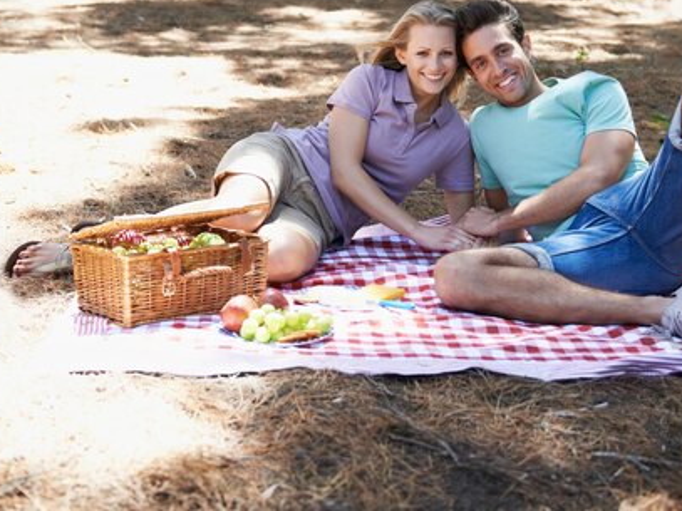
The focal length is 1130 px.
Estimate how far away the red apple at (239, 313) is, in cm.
367.8
